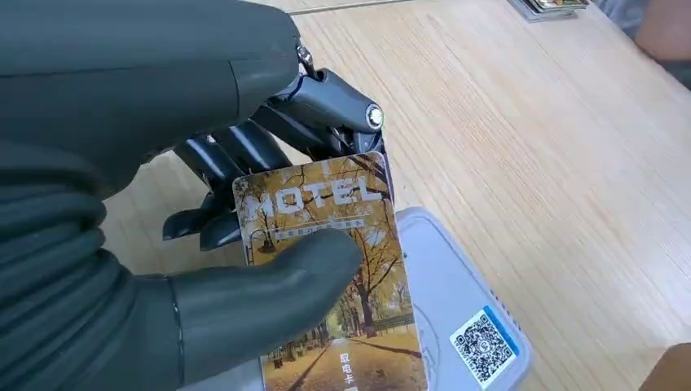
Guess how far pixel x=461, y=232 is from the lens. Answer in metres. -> It's roughly 0.199m from the lens.
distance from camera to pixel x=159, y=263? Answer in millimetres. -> Approximately 150mm.
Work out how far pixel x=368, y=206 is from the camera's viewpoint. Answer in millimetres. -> About 112mm.
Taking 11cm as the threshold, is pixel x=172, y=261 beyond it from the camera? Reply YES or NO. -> YES.
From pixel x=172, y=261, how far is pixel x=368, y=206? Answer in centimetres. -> Somewhere around 9.4cm.
